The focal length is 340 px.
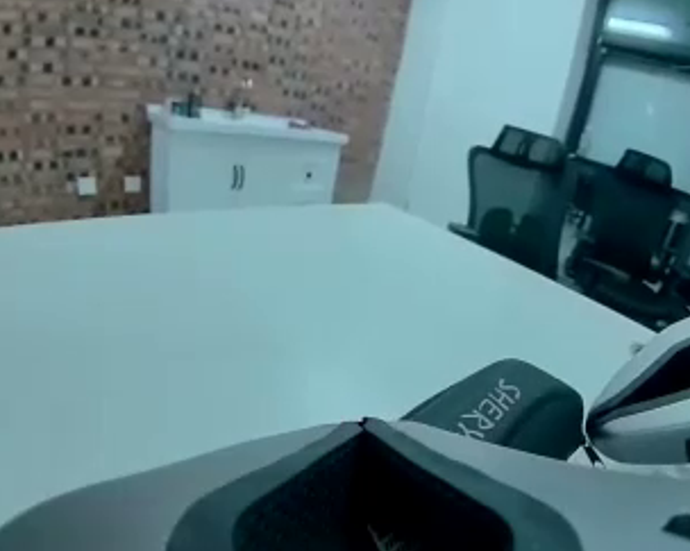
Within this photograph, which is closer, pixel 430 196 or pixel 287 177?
pixel 287 177

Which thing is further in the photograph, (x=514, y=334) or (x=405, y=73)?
(x=405, y=73)

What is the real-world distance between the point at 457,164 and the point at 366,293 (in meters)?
2.18

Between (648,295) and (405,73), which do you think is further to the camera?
(405,73)

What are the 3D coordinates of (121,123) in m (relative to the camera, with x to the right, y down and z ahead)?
(-1.158, -0.767, 1.500)

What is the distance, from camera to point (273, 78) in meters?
1.89

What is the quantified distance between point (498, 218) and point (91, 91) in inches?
79.06

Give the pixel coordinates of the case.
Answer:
[509, 404]

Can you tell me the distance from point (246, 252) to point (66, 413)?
0.793ft

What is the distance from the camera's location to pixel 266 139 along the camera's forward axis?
1.59 meters

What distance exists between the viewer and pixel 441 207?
2.39m

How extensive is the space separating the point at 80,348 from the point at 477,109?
7.919 ft

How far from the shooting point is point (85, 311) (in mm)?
231

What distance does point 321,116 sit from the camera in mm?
2223

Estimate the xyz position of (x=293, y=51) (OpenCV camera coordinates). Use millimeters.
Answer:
(-325, -1393, 1878)

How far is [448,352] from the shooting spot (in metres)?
0.28

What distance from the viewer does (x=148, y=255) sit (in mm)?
322

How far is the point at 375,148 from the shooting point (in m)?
2.66
